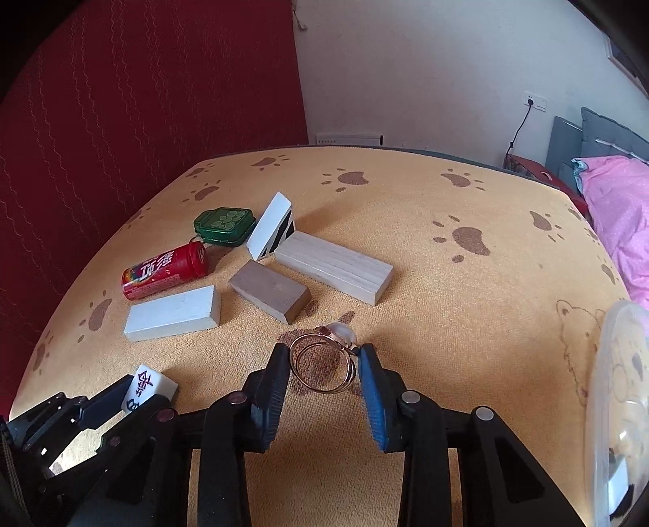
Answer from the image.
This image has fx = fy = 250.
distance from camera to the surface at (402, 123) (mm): 1149
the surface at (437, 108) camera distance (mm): 1015
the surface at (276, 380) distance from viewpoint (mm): 91
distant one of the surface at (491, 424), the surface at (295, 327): surface at (295, 327)
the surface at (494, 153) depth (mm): 1069
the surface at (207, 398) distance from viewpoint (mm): 133
